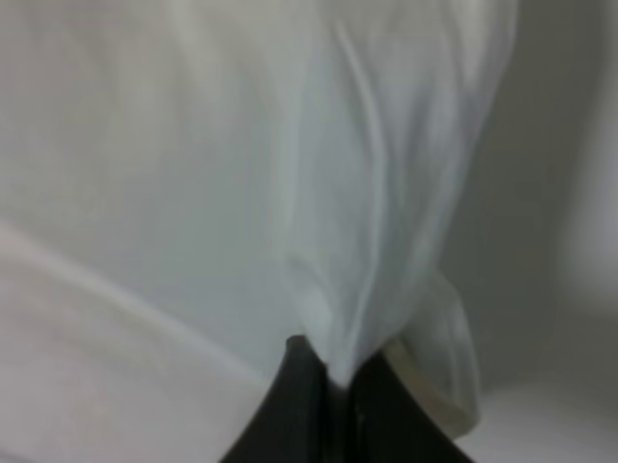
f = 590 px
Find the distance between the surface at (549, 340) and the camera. I'd estimate 166 mm.
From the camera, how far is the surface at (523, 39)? The depth is 144 mm.
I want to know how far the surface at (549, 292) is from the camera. I'd say 162 mm.
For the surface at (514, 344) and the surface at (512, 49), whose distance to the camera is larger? I'd go with the surface at (514, 344).
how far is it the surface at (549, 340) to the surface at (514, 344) 10 mm or so.
